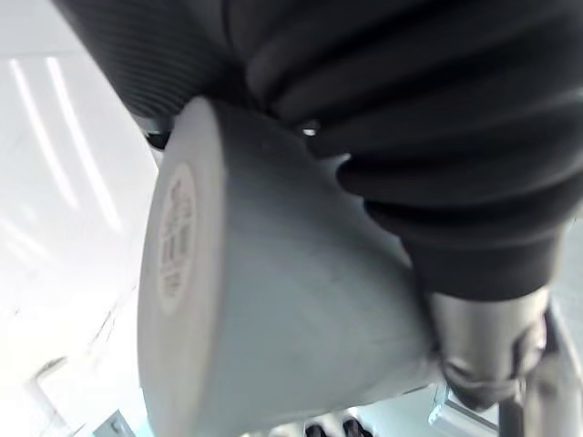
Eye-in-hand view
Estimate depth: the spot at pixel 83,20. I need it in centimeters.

Roughly 6.0cm.

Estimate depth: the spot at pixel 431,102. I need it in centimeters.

Roughly 4.7cm.

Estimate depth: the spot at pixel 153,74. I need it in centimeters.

Roughly 7.1cm.

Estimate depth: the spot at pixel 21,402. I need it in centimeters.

Roughly 54.6cm.

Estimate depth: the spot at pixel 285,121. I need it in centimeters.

Roughly 6.6cm.

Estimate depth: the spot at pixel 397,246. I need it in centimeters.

Roughly 7.7cm.

